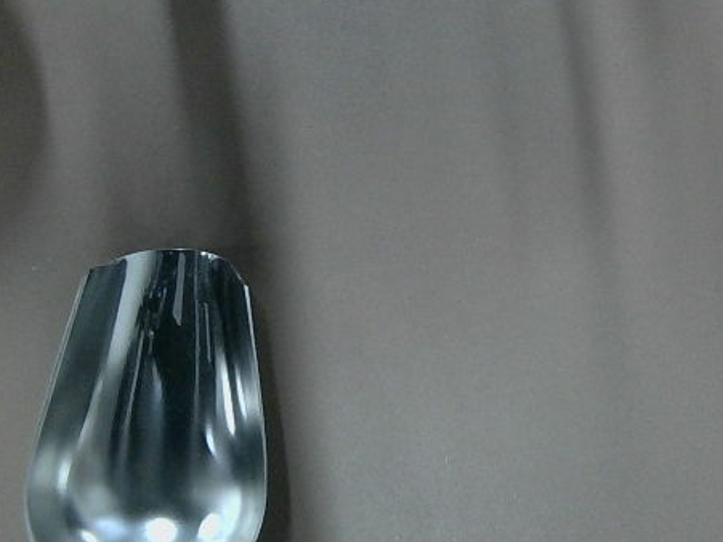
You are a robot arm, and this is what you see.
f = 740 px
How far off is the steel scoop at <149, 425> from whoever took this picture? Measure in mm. ~303 mm
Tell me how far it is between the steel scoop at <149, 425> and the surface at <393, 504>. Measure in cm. ~11.1 cm
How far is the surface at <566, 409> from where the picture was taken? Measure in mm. ~320 mm
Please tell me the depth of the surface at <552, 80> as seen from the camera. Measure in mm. ~315 mm
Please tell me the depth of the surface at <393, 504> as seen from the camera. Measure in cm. ~32.6 cm
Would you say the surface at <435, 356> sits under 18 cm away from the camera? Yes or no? no
